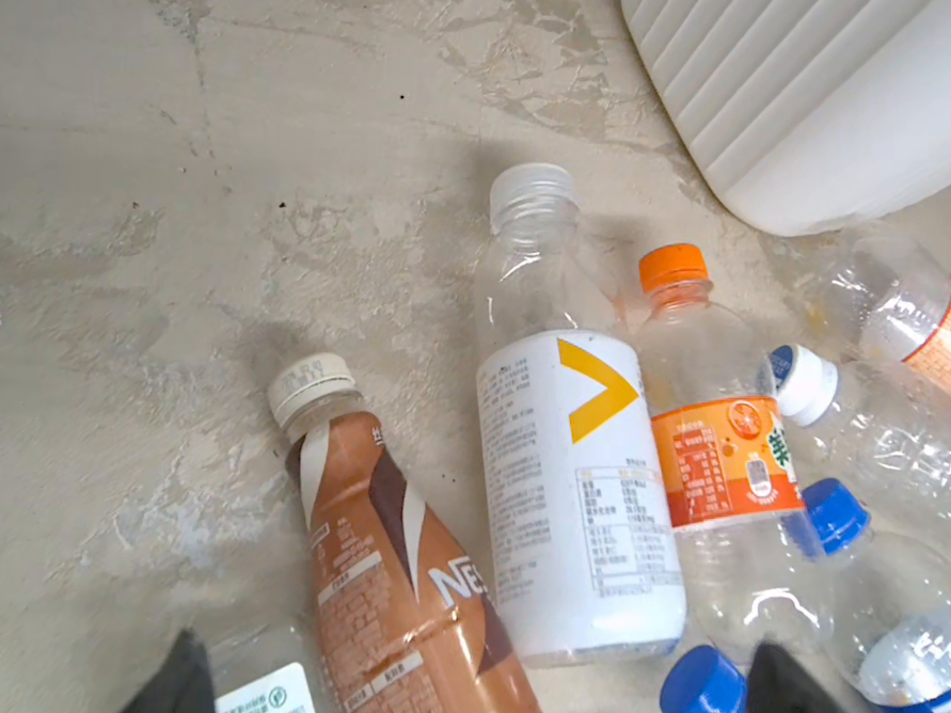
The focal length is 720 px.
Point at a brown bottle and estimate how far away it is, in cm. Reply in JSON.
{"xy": [424, 623], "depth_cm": 22.4}
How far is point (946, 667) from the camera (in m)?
0.276
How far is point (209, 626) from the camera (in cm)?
25.7
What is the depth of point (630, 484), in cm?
25.1
